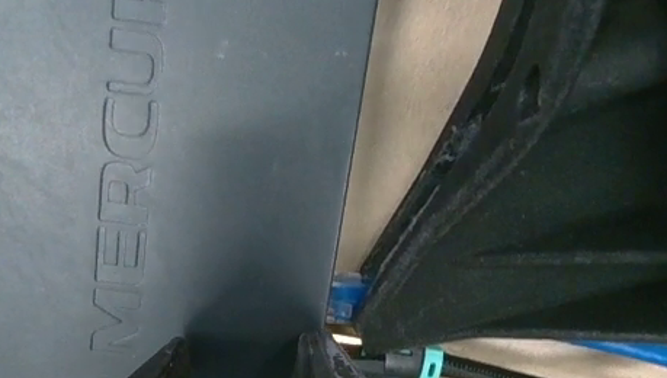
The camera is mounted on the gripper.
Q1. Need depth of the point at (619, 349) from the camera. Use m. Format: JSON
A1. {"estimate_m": 0.179}

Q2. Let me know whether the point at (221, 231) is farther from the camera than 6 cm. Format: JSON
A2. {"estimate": true}

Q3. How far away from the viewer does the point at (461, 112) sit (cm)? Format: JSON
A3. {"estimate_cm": 13.8}

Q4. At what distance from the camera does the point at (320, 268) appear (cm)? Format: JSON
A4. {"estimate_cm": 14.2}

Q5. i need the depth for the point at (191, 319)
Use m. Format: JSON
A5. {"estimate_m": 0.141}

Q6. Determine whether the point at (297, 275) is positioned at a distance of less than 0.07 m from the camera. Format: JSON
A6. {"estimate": false}

